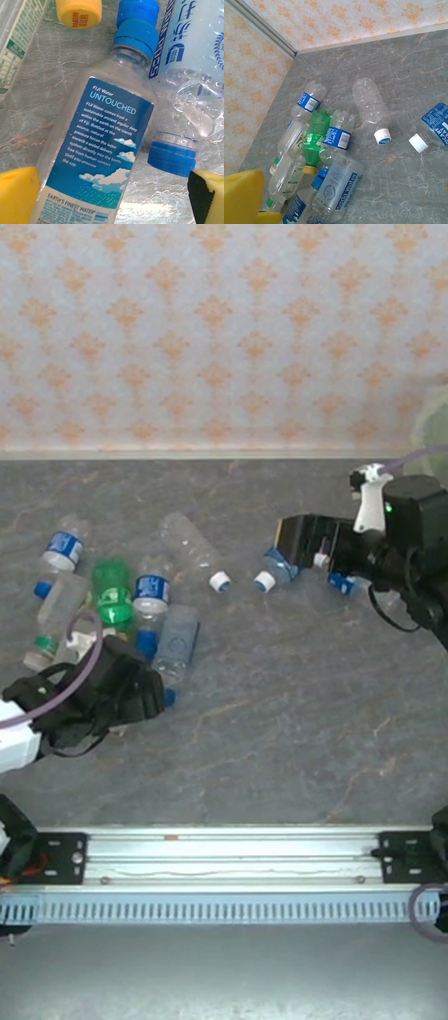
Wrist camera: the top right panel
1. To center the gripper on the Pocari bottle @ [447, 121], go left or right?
Right
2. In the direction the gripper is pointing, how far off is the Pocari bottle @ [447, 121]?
About 0.187m
